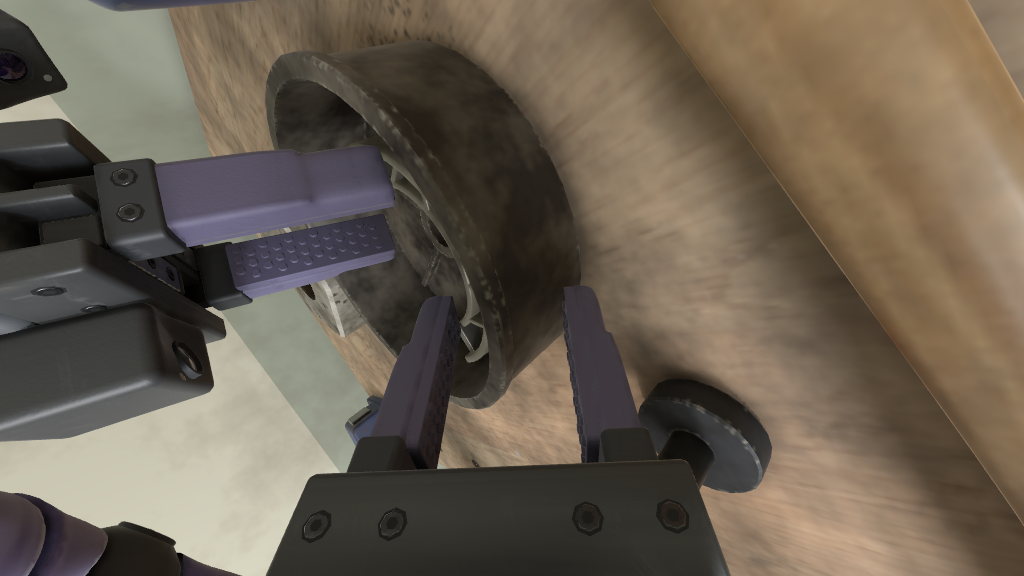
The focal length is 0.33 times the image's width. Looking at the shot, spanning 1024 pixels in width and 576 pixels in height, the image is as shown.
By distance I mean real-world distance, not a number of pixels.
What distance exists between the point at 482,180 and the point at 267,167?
57 mm

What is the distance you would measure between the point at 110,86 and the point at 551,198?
56.9 cm

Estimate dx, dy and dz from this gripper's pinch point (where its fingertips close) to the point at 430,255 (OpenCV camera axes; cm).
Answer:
(-4.8, -2.7, 9.2)

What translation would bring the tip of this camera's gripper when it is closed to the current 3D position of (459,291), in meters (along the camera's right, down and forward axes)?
(-0.030, -0.005, 0.089)

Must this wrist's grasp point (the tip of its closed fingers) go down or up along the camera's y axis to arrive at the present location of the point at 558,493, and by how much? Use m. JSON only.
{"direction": "down", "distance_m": 0.027}

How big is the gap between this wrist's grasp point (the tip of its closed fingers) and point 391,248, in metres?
0.055

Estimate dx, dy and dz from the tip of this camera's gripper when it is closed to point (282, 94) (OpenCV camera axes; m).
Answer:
(-0.086, -0.081, 0.011)

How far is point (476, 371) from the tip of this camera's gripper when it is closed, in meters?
0.073

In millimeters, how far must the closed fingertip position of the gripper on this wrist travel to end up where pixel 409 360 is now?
41

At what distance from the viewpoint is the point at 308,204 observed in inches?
3.92

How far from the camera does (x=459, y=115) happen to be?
0.365 ft

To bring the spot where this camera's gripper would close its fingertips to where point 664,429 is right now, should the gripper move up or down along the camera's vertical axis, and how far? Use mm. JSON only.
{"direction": "down", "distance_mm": 47}

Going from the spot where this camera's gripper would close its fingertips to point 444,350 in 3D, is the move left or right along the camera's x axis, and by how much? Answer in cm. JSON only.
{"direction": "left", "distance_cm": 1.9}

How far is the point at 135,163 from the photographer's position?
0.088 metres

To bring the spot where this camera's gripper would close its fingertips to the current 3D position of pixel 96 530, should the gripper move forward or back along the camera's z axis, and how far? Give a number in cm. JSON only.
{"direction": "forward", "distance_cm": 7.8}

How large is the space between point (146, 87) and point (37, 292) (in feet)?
1.780

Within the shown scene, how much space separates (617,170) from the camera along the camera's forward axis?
4.51 inches

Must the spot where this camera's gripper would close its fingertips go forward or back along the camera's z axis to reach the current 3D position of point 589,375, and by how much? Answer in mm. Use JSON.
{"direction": "back", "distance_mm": 37}

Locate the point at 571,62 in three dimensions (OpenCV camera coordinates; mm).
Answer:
(17, -65, 107)

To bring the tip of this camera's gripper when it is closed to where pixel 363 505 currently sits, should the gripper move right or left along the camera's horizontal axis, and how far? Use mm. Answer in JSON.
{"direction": "left", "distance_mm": 25}
